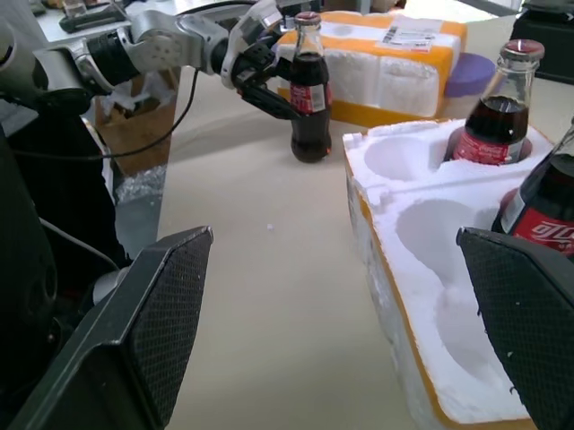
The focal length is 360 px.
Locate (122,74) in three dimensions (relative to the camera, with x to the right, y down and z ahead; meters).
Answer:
(-0.206, -0.180, 0.450)

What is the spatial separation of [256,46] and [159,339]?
424 mm

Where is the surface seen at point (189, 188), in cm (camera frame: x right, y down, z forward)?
(-12.5, -3.5, 47.3)

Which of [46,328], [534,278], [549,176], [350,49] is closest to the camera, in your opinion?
[534,278]

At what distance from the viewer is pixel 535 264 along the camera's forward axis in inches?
2.78

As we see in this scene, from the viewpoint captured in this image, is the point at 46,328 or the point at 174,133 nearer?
the point at 46,328

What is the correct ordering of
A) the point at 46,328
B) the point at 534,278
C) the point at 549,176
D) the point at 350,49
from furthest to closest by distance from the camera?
the point at 350,49 > the point at 46,328 > the point at 549,176 > the point at 534,278

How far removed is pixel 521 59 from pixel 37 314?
45.1 centimetres

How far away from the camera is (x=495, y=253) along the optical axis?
0.085 m

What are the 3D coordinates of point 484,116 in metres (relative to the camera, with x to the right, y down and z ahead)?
(0.161, -0.078, 0.280)

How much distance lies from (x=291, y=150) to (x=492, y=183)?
286mm

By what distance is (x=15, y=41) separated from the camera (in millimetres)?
375

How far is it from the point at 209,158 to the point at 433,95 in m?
0.315

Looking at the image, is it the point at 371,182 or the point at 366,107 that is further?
the point at 366,107

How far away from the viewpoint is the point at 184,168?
1.656 ft

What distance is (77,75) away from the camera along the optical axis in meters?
0.431

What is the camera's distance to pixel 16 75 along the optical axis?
38.2 cm

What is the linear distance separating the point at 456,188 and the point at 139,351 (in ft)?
0.901

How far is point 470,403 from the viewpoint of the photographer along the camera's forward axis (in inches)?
6.93

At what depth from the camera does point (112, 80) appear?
45.0 centimetres

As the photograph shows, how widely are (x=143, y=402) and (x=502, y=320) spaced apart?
0.078m

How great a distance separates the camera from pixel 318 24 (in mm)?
389
